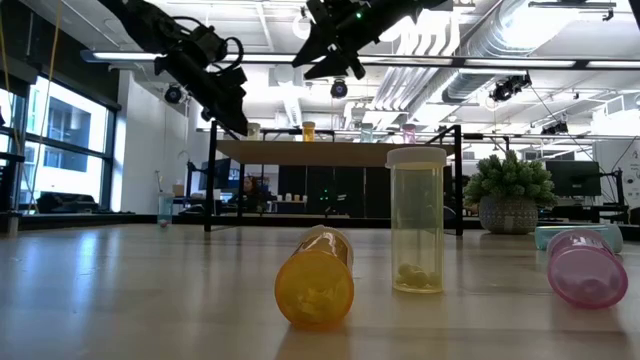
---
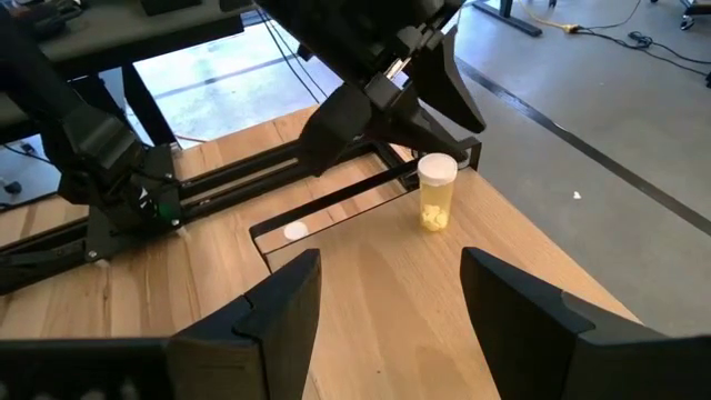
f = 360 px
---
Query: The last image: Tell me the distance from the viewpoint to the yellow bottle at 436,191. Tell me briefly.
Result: Approximately 0.245 metres.
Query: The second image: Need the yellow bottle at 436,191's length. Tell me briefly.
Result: around 0.061 metres
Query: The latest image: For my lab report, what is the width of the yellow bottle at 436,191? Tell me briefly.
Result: Something like 0.022 metres.
